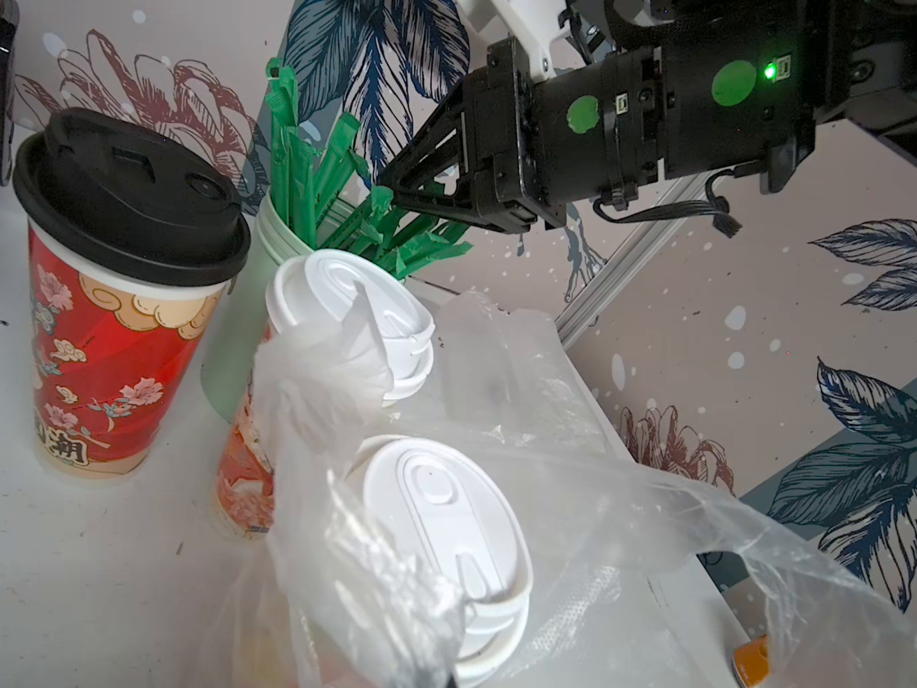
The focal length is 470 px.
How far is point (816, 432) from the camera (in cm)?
61.4
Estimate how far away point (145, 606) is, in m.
0.261
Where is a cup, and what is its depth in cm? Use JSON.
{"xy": [139, 228], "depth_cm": 17.8}
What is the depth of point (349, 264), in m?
0.243
